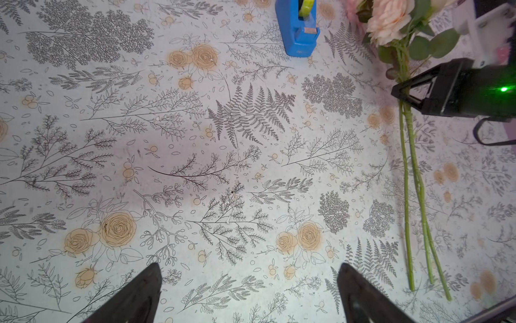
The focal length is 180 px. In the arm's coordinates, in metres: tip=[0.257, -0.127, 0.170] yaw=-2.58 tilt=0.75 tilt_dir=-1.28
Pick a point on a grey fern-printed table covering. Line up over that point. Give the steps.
Grey fern-printed table covering: pixel (196, 151)
Where the gripper would land: (223, 237)
Gap right in the picture ≈ -0.043 m
Gap up in the picture ≈ 0.108 m
Picture right, in the arm's axes = (cos(yaw), sin(yaw)) = (cos(-2.58), sin(-2.58)) = (-0.846, -0.533)
Picture up, in the arm's axes = (-sin(yaw), cos(yaw)) = (0.533, -0.846)
Move = gap right * picture right + gap up * picture up = -0.043 * (-0.846, -0.533) + 0.108 * (0.533, -0.846) = (0.094, -0.068) m
Goal = tip + move = (0.257, -0.127) + (0.094, -0.068) = (0.351, -0.195) m
Distance to move = sqrt(0.094^2 + (-0.068)^2) = 0.116 m
Already lined up (within 0.02 m)? 0.116 >= 0.02, so no
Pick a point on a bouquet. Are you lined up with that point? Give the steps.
Bouquet: pixel (398, 29)
Where the gripper would land: (223, 237)
Gap right in the picture ≈ 0.253 m
Gap up in the picture ≈ 0.292 m
Picture right, in the arm's axes = (cos(yaw), sin(yaw)) = (cos(-2.58), sin(-2.58)) = (-0.846, -0.533)
Picture up, in the arm's axes = (-sin(yaw), cos(yaw)) = (0.533, -0.846)
Move = gap right * picture right + gap up * picture up = 0.253 * (-0.846, -0.533) + 0.292 * (0.533, -0.846) = (-0.058, -0.382) m
Goal = tip + move = (0.257, -0.127) + (-0.058, -0.382) = (0.199, -0.509) m
Distance to move = sqrt((-0.058)^2 + (-0.382)^2) = 0.386 m
Lined up (within 0.02 m)? 0.386 >= 0.02, so no
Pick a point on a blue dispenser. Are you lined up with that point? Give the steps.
Blue dispenser: pixel (300, 30)
Where the gripper would land: (223, 237)
Gap right in the picture ≈ 0.108 m
Gap up in the picture ≈ 0.301 m
Picture right, in the arm's axes = (cos(yaw), sin(yaw)) = (cos(-2.58), sin(-2.58)) = (-0.846, -0.533)
Picture up, in the arm's axes = (-sin(yaw), cos(yaw)) = (0.533, -0.846)
Move = gap right * picture right + gap up * picture up = 0.108 * (-0.846, -0.533) + 0.301 * (0.533, -0.846) = (0.069, -0.312) m
Goal = tip + move = (0.257, -0.127) + (0.069, -0.312) = (0.326, -0.439) m
Distance to move = sqrt(0.069^2 + (-0.312)^2) = 0.320 m
Lined up (within 0.02 m)? 0.320 >= 0.02, so no
